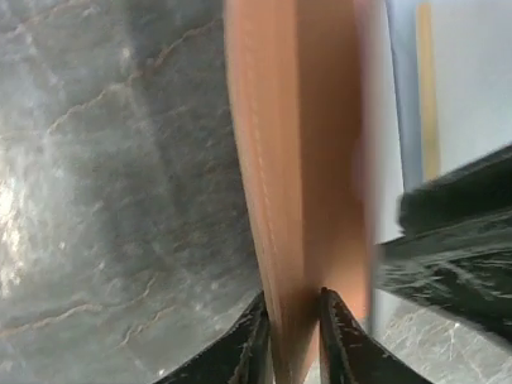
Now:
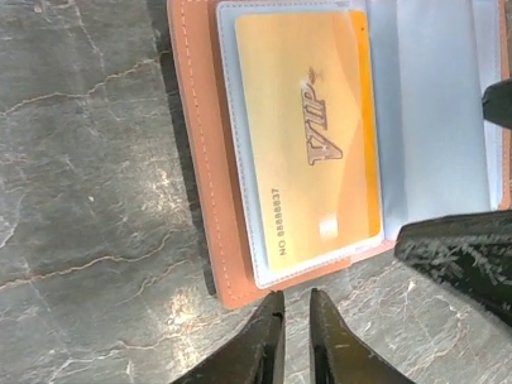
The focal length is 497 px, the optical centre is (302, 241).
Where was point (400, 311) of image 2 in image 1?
[444, 351]
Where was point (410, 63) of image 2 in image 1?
[449, 60]
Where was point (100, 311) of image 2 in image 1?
[81, 363]
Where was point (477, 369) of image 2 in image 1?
out of view
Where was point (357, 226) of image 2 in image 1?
hidden
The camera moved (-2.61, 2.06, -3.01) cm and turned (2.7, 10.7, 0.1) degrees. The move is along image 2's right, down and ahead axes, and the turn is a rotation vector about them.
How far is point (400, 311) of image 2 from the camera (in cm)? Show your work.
Match in image 1: (444, 351)
Lens distortion: small
Corrected for the turn = (444, 351) rotated by (-2.7, -10.7, -0.1) degrees = (349, 371)
Disparity in y = 371 - 311 = 60 px
Pixels from centre = 371 - 241 = 130 px
Depth = (focal length × move down - pixels from centre × move ahead) / disparity = (497 × 2.06 - 130 × (-3.01)) / 60 = (1023.82 - (-391.3)) / 60 = 1415.12 / 60 = 23.6 cm
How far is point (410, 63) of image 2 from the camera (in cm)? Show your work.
Match in image 1: (449, 60)
Lens distortion: small
Corrected for the turn = (449, 60) rotated by (-2.7, -10.7, -0.1) degrees = (351, 92)
Disparity in x = 351 - 410 = -59 px
Pixels from centre = 351 - 302 = 49 px
Depth = (focal length × move right - pixels from centre × move ahead) / disparity = (497 × (-2.61) - 49 × (-3.01)) / (-59) = (-1297.17 - (-147.49)) / (-59) = -1149.68 / (-59) = 19.5 cm
